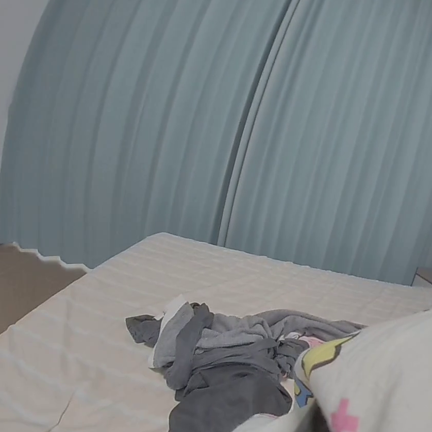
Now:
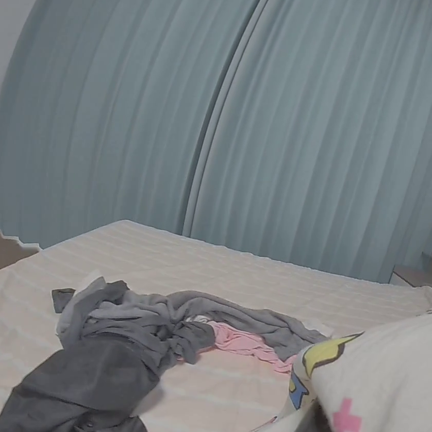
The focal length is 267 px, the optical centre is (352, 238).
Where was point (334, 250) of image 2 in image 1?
[362, 255]
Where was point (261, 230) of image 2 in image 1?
[295, 238]
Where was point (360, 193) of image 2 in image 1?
[388, 199]
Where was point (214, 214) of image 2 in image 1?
[248, 224]
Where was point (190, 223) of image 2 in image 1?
[225, 233]
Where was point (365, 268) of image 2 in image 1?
[391, 271]
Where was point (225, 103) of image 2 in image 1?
[258, 114]
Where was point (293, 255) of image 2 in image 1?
[325, 261]
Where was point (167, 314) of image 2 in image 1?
[267, 334]
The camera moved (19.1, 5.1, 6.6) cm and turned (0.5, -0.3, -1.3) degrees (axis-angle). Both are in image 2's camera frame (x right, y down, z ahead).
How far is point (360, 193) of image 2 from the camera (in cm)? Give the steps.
In image 1: (388, 199)
Lens distortion: small
Without the rotation = (388, 199) rotated by (-0.5, 0.3, 1.3) degrees = (390, 202)
Shift in x = 390 - 360 = 30 px
Pixels from centre = 390 - 352 = 38 px
Depth = (focal length * move right - pixels from centre * move ahead) / shift = (267 * 19.1 - 38 * 6.6) / 30 = (5099.7 - 250.8) / 30 = 4848.9 / 30 = 161.6 cm
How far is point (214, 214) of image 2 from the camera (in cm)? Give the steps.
In image 1: (248, 224)
Lens distortion: too large to triangulate
Estimated depth: about 136.9 cm
